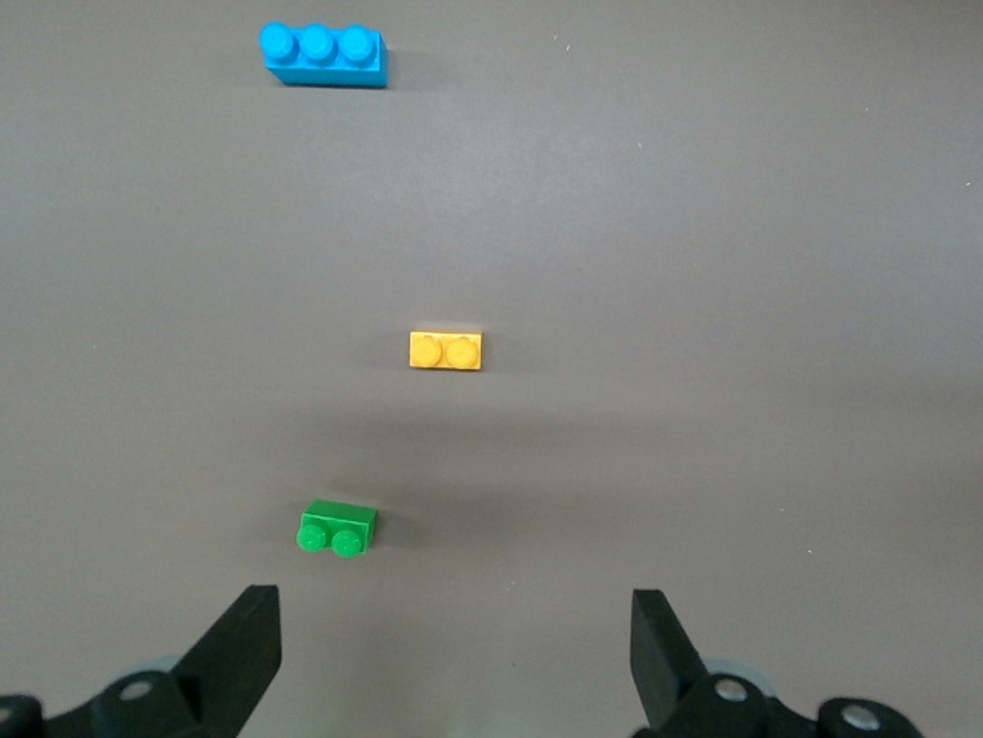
(1) Would it be wrong to say the gripper is to the left of the yellow block at pixel (435, 349) in the wrist camera image?
Options: no | yes
Solution: yes
(2) Which way should the blue three-stud brick at pixel (318, 54) slide to reach the nearer side edge of the photo, left or right?
Options: left | right
Solution: left
(3) Is the claim 'the blue three-stud brick at pixel (318, 54) is not on the left side of the photo' correct?
Options: no | yes
Solution: no
